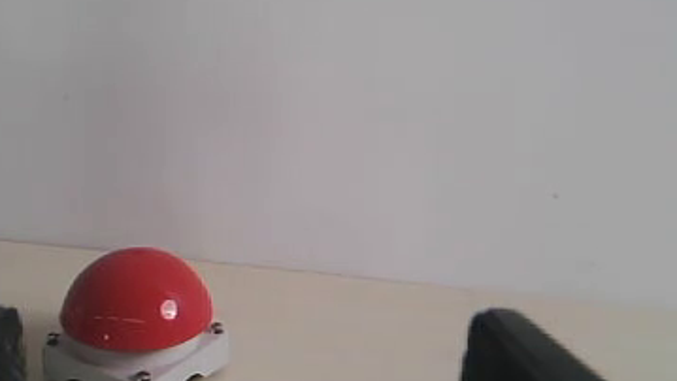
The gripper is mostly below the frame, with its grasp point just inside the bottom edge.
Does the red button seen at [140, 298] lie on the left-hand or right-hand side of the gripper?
Easy: left.
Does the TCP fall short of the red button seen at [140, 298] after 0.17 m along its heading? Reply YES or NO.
YES
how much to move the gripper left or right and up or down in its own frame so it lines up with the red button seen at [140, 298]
Move the gripper 0.054 m left and 0.207 m down.
